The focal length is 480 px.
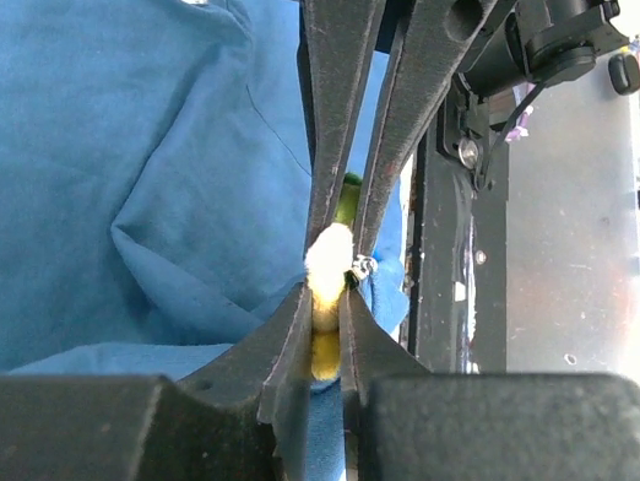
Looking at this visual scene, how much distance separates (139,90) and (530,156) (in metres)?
0.429

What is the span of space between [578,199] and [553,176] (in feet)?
0.223

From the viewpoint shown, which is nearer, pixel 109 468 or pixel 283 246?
pixel 109 468

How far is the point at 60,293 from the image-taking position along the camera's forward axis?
0.735 feet

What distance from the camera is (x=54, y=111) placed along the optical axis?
9.17 inches

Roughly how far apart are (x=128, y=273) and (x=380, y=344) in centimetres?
18.3

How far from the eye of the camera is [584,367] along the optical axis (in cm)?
54.0

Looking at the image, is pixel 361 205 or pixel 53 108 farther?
pixel 53 108

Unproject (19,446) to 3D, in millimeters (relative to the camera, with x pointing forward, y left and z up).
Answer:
(32, 20, -13)

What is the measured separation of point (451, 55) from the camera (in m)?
0.110

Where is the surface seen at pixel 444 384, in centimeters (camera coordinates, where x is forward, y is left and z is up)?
(3.3, -0.9, -1.0)

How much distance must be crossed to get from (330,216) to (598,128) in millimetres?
691

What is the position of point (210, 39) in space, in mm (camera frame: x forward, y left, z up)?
(282, 64, 117)

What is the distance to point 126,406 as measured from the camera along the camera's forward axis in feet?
0.115

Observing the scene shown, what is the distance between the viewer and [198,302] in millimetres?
219

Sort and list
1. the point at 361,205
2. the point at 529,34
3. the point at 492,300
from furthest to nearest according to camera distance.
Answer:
1. the point at 492,300
2. the point at 529,34
3. the point at 361,205

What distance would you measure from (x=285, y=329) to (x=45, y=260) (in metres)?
0.165

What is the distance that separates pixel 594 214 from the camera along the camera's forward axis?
61.9cm

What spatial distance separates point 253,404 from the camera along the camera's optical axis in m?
0.063

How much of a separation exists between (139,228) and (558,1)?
13.35 inches

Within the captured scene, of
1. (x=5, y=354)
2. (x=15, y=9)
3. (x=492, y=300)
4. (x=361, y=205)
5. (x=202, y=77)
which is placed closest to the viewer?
(x=361, y=205)

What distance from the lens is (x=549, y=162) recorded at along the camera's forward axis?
21.95 inches
